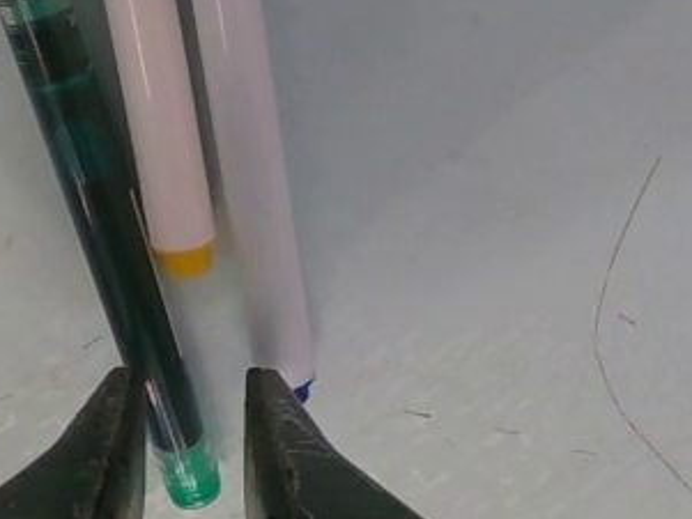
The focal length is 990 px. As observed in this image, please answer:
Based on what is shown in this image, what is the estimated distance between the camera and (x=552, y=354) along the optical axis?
0.179 metres

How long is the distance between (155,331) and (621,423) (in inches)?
3.56

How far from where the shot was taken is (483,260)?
0.167 m

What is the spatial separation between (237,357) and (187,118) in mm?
46

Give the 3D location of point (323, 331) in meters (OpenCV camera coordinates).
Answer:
(-0.004, 0.012, 0.166)

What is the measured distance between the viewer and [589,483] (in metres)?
0.195

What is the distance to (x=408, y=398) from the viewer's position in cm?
17.7

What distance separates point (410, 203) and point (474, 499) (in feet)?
0.212

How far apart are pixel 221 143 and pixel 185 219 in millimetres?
12

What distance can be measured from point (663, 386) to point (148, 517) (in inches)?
3.79

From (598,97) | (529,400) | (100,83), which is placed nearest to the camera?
(100,83)

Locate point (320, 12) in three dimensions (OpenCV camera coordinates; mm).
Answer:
(-4, -35, 141)

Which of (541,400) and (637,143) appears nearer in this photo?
(637,143)

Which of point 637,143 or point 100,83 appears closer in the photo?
point 100,83

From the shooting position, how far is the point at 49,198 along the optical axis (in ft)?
0.474

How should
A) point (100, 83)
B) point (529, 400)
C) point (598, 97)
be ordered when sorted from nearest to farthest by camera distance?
point (100, 83) → point (598, 97) → point (529, 400)

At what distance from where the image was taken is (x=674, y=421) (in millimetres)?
192

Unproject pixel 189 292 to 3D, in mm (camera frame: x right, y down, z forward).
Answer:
(-25, 5, 157)

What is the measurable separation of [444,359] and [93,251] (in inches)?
2.57

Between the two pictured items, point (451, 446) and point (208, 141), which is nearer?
point (208, 141)

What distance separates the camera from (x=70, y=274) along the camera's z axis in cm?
15.1

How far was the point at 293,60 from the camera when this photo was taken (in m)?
0.144

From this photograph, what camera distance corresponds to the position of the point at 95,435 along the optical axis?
4.28 inches
